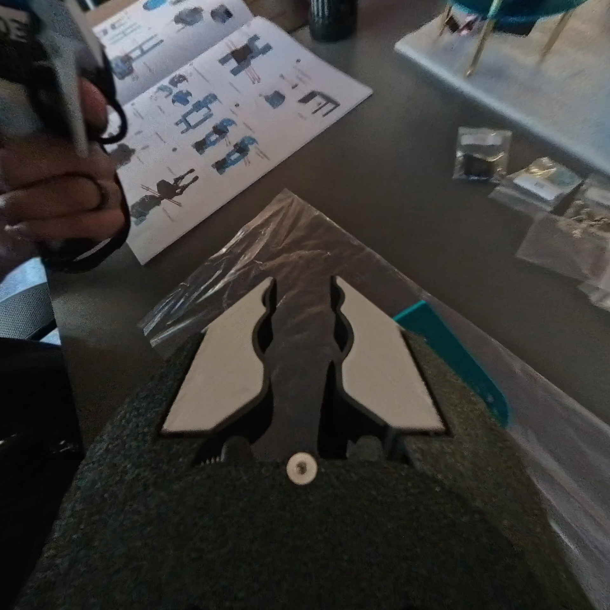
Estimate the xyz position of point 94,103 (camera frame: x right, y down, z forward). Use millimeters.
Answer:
(-108, -104, 132)

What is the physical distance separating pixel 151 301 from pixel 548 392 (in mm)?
294

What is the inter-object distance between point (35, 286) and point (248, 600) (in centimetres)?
53.7

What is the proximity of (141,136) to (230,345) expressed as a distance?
1.061ft

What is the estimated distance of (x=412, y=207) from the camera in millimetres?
214

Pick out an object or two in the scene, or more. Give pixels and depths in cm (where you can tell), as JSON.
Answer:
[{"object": "open instruction booklet", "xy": [231, 109], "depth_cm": 28.3}, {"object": "grey table", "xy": [396, 198], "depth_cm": 21.9}, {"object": "clear plastic bag", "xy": [290, 237]}, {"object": "pale tray", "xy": [528, 92], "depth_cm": 23.1}]

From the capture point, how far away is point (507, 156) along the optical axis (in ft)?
0.70

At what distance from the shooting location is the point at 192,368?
0.08m

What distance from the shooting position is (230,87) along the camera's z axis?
29.2 centimetres

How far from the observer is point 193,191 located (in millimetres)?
252

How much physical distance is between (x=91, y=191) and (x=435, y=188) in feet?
0.85

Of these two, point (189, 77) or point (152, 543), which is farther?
point (189, 77)

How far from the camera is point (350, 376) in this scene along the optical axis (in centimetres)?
7.6

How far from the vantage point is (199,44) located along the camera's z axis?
32.0 cm

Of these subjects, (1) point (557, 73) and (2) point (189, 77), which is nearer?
(1) point (557, 73)

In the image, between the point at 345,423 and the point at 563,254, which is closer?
the point at 345,423

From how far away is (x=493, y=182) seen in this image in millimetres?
211

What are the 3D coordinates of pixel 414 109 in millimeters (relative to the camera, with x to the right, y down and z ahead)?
(106, -190, 248)
